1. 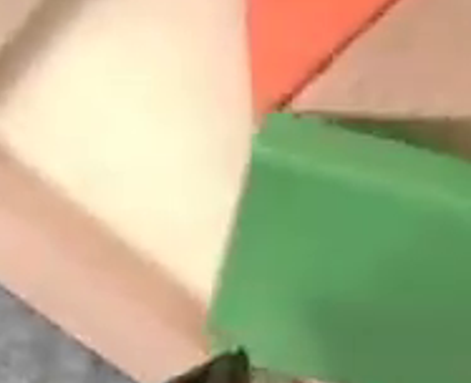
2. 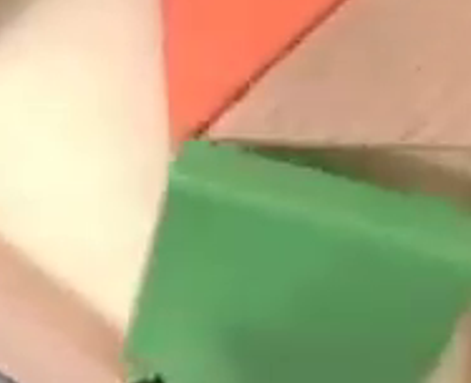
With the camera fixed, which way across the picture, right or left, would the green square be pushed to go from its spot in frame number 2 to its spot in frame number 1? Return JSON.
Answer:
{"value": "right"}
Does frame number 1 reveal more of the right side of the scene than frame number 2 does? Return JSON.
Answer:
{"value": "no"}
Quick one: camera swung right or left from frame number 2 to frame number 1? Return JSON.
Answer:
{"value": "left"}
